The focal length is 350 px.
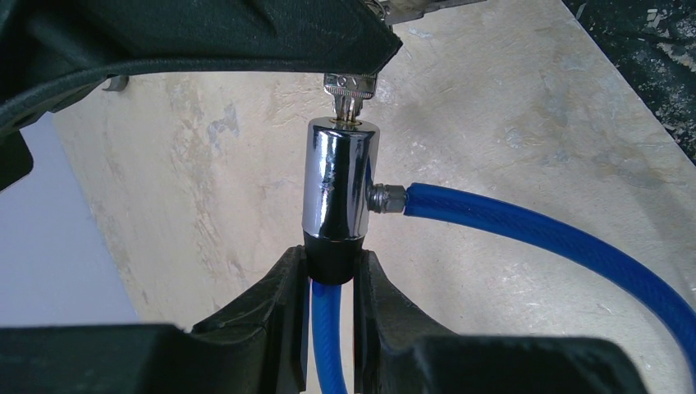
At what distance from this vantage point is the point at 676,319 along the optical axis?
0.445 feet

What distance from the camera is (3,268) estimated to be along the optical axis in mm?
527

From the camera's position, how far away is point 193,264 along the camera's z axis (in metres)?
0.439

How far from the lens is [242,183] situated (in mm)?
345

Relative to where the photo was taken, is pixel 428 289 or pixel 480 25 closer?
pixel 480 25

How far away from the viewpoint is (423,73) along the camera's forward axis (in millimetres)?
216

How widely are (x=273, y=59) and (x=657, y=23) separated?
6.49 inches

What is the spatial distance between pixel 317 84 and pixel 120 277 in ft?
1.832

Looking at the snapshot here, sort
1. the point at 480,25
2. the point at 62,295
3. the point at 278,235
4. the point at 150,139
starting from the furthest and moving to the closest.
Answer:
the point at 62,295
the point at 150,139
the point at 278,235
the point at 480,25

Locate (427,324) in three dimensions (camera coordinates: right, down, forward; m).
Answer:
(0.015, 0.026, 0.072)

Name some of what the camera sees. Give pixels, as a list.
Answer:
- chrome cable lock cylinder (338, 184)
- blue cable (559, 246)

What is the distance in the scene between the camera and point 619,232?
173 mm

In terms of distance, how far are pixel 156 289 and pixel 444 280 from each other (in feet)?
1.535

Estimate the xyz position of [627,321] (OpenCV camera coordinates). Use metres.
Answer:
(0.140, 0.062, 0.178)

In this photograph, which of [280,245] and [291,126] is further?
[280,245]

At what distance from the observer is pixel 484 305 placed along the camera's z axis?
0.222m

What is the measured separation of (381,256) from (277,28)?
0.191 meters

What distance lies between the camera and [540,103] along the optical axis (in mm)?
182
